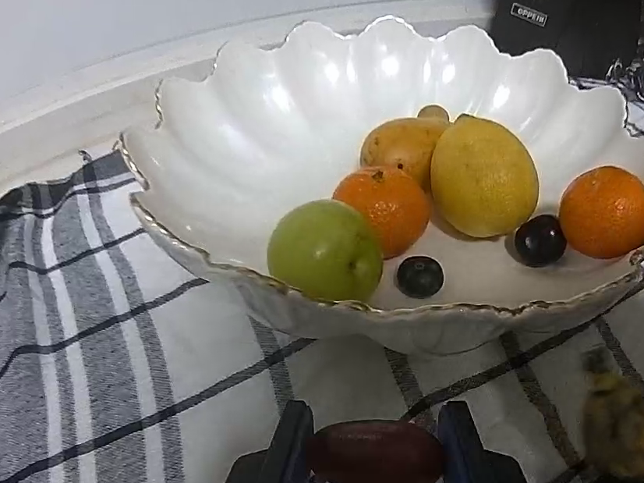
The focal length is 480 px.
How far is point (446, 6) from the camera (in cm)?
41.5
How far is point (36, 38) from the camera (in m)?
0.257
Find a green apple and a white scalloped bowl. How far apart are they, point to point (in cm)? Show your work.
Green apple: at (322, 250), depth ≈ 18.1 cm
White scalloped bowl: at (265, 137), depth ≈ 29.5 cm
Gap in the image plane ≈ 9.9 cm
Depth gap = 29.5 - 18.1 = 11.4 cm
Distance = √(gap in the image plane² + depth gap²) = √(9.9² + 11.4²) = 15.1 cm
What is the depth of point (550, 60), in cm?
29.3
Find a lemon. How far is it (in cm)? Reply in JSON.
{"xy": [482, 165], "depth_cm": 21.7}
